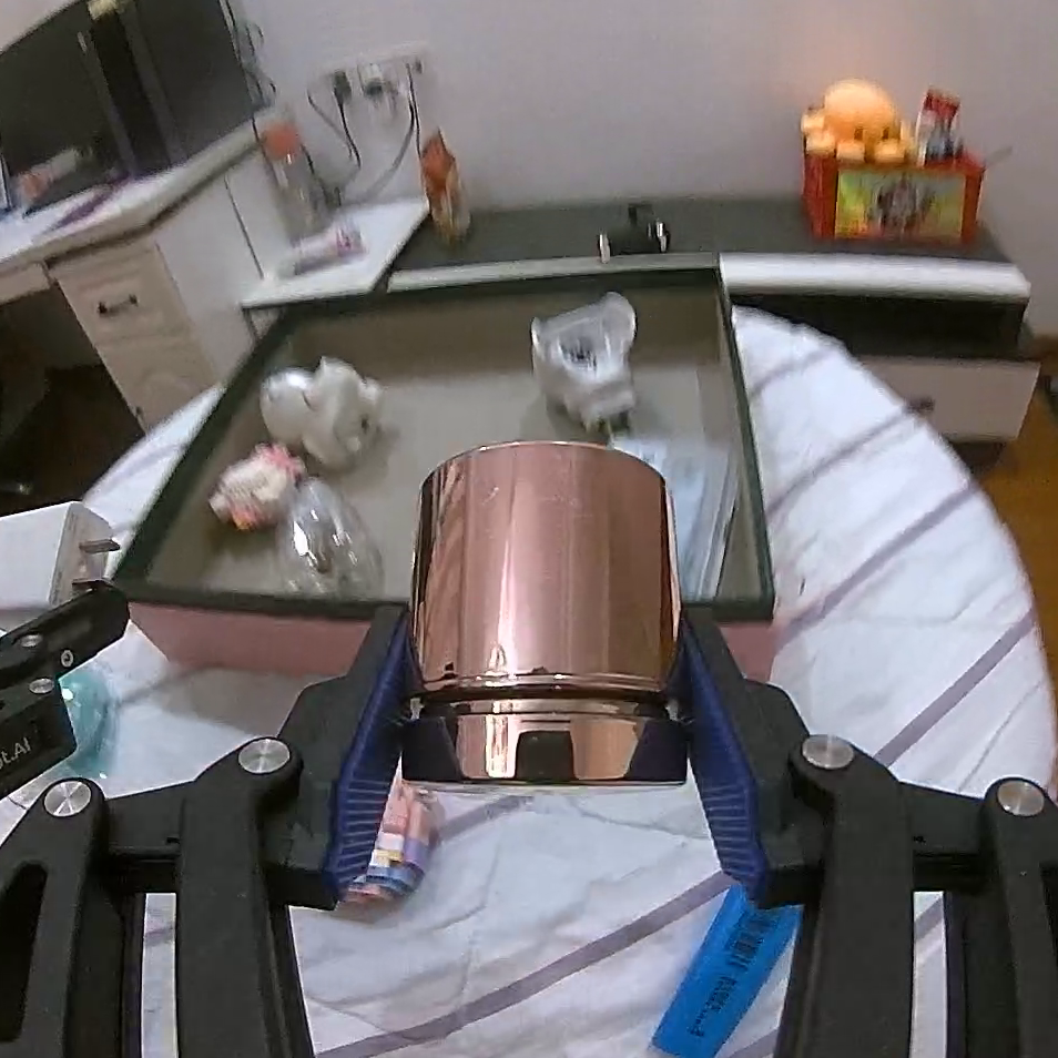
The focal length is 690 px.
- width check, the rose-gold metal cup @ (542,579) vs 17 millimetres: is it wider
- Yep.
